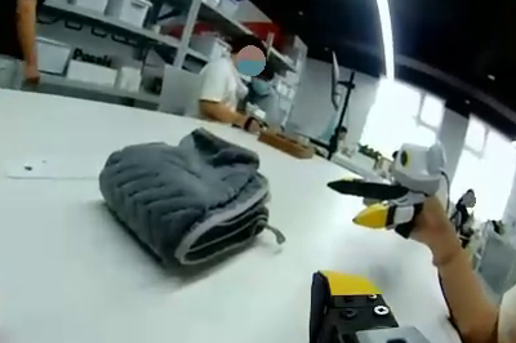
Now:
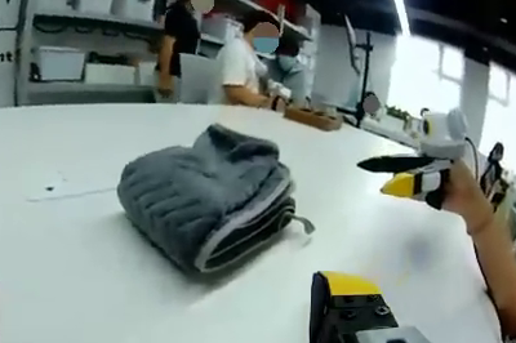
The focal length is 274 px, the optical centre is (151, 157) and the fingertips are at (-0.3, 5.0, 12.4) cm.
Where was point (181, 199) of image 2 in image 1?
[166, 189]
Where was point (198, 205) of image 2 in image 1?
[182, 198]
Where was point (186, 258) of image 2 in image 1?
[166, 248]
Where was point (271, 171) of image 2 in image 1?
[251, 179]
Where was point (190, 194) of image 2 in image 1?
[175, 186]
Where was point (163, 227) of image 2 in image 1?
[145, 215]
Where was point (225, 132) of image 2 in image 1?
[209, 137]
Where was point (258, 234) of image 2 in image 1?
[234, 235]
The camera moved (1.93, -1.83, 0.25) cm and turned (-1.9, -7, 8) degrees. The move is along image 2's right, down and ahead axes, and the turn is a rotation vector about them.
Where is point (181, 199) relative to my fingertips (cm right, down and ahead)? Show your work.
In image 1: (166, 189)
Lens distortion: small
Without the rotation = (166, 189) rotated by (1.9, 7, -8) degrees = (204, 175)
Shift in y = 175 − 199 = -24 px
Pixels from centre = 175 − 157 = 18 px
Depth = (focal length × move down − pixels from centre × move ahead) / shift = (274 × (-1.83) − 18 × 0.25) / (-24) = (-501.42 − 4.5) / (-24) = -505.92 / (-24) = 21.1 cm
Right of the camera = (x − centre x) × depth / focal length = (181 − 151) × 21.1 / 274 = 2.3 cm
Down from the camera = (y − centre y) × depth / focal length = (199 − 157) × 21.1 / 274 = 3.2 cm
Offset = (right, down, depth) − fingertips = (2.3, 3.2, 21.1) − (-0.3, 5.0, 12.4) = (2.6, -1.8, 8.7) cm
Between the fingers? no
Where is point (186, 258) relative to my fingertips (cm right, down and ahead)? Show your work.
In image 1: (166, 248)
Lens distortion: small
Without the rotation = (166, 248) rotated by (1.9, 7, -8) degrees = (212, 234)
Shift in x = 212 − 186 = 26 px
Pixels from centre = 212 − 151 = 61 px
Depth = (focal length × move right − pixels from centre × move ahead) / shift = (274 × 1.93 − 61 × 0.25) / 26 = (528.82 − 15.25) / 26 = 513.57 / 26 = 19.8 cm
Right of the camera ≈ 2.7 cm
Down from the camera ≈ 7.7 cm
Offset = (right, down, depth) − fingertips = (2.7, 7.7, 19.8) − (-0.3, 5.0, 12.4) = (3.0, 2.7, 7.4) cm
Between the fingers? no
